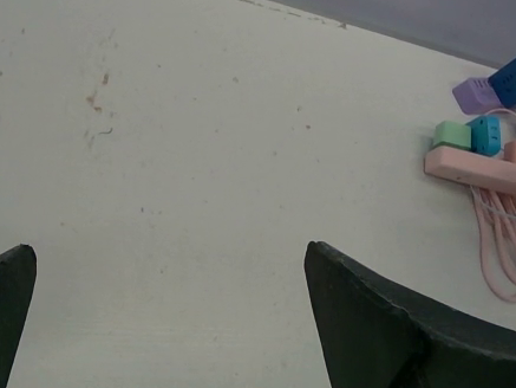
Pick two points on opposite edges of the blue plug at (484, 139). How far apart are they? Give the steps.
Physical span ≈ 5.2 cm
Opposite edges: (483, 116), (486, 155)
Span in the image = √((486 - 483)² + (155 - 116)²) = 39 px
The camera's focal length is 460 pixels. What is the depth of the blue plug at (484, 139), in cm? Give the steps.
Distance from the camera = focal length × physical span / span in the image = 460 × 5.2 / 39 = 61.3 cm
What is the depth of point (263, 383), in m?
0.421
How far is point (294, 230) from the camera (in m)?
0.505
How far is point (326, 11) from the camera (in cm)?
72.4
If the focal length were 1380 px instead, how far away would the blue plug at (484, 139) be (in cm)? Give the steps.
Distance from the camera = focal length × physical span / span in the image = 1380 × 5.2 / 39 = 184.0 cm
